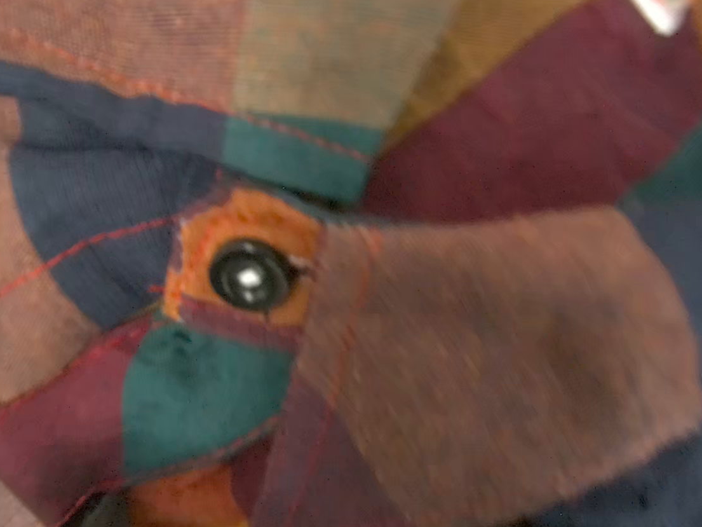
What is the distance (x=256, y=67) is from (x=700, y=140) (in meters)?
0.09

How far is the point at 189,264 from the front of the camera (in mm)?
68

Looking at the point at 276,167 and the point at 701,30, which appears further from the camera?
the point at 701,30

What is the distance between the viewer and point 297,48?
0.07 metres

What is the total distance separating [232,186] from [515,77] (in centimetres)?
5.6

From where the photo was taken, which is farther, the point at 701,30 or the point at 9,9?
the point at 701,30

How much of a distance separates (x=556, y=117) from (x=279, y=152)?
0.05m

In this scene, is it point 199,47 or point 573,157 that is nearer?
point 199,47

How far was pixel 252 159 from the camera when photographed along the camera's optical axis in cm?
6.9

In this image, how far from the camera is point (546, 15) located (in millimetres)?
84

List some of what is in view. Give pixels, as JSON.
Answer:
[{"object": "checked shirt", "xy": [480, 347]}]

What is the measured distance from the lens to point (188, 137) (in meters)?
0.07

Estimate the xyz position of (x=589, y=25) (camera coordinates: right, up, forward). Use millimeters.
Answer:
(43, 41, 86)

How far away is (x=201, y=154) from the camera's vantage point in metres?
0.07

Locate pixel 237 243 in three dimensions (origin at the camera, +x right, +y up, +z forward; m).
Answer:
(-0.018, 0.003, 0.065)

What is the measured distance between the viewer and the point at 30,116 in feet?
0.24

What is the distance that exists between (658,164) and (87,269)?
11.0 cm

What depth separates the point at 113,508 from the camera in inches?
3.21
